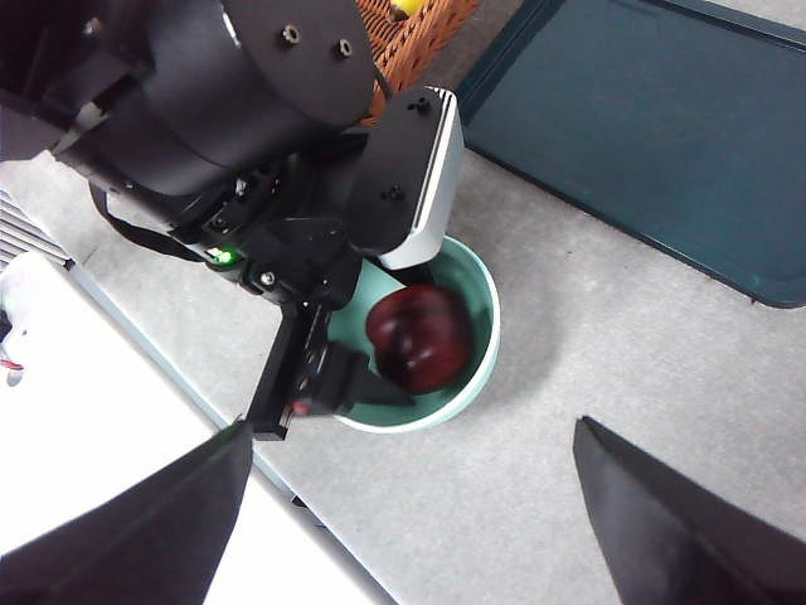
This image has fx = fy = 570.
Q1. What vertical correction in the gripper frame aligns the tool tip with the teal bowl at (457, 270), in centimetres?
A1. 3.1 centimetres down

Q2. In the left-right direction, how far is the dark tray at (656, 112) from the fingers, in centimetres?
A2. 15.6 centimetres to the right

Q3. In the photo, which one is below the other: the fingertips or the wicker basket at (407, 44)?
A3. The fingertips

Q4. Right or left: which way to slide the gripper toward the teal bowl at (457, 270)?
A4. Right

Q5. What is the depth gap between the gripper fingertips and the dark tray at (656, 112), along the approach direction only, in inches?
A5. 11.1 inches

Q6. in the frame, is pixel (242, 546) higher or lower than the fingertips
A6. Lower

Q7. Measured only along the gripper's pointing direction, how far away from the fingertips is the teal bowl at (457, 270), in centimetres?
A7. 21.0 centimetres

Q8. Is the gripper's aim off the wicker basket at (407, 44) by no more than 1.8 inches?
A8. No

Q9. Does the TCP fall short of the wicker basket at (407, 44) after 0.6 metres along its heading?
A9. No

